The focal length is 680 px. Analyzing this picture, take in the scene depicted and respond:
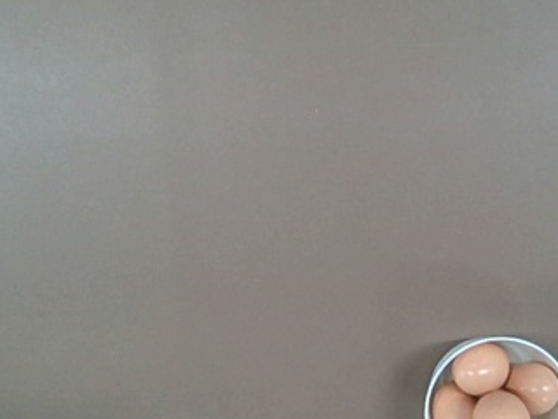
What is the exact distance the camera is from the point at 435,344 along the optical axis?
55.2cm

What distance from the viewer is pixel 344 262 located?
551mm

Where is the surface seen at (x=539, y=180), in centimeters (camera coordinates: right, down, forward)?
(21.3, -2.3, 53.7)

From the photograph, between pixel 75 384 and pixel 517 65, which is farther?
pixel 75 384

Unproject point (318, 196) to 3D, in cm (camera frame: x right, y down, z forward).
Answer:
(3.3, -1.0, 54.9)

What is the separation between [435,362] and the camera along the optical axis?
553 millimetres

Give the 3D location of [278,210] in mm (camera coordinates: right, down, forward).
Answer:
(0, 1, 551)

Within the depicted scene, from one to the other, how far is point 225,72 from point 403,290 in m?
0.23

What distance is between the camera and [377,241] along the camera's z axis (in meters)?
0.55

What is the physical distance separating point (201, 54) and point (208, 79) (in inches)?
0.79

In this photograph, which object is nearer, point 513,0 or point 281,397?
point 513,0

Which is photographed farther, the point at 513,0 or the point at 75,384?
the point at 75,384

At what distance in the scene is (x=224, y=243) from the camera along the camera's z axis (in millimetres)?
556

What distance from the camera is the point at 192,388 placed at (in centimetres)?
56.7

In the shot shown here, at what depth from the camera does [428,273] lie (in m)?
0.55

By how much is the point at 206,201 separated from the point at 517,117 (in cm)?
26.0

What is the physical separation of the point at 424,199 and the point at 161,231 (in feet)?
0.71

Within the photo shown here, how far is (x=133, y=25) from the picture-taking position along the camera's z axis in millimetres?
546

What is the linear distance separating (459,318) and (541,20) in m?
0.25

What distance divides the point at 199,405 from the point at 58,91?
0.28 metres

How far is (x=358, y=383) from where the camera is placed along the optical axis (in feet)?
1.83
